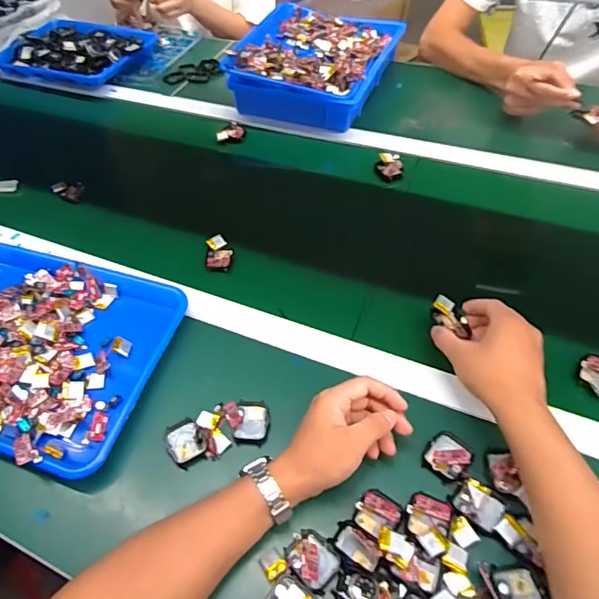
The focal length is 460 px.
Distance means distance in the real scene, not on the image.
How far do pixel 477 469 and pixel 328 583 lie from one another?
0.178m

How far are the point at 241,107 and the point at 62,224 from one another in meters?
0.373

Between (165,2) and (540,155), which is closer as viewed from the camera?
(540,155)

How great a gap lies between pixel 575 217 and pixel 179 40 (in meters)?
0.893

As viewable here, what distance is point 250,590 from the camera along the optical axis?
393mm

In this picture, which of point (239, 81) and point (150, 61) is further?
point (150, 61)

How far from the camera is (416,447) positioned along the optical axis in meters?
0.474

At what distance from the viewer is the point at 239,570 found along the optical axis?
400mm

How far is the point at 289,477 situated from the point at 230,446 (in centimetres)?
8.9

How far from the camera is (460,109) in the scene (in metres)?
0.863

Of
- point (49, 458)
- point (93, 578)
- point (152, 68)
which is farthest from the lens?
point (152, 68)

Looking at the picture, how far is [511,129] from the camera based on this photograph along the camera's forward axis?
0.876 m

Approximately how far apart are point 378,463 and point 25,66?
3.453 feet

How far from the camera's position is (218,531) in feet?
1.215

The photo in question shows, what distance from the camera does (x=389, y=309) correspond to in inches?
23.97

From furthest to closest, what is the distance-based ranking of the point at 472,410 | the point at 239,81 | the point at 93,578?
1. the point at 239,81
2. the point at 472,410
3. the point at 93,578

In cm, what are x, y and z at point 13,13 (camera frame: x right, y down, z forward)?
(-70.2, -69.8, 105.3)

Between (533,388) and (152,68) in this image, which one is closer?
(533,388)

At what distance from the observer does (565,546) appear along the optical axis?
353 mm

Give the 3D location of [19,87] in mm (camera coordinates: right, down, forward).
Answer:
(-653, -491, 1001)

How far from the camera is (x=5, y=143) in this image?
1423 mm

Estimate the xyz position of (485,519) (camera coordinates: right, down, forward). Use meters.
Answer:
(0.162, 0.196, 0.435)

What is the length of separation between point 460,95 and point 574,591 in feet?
2.604
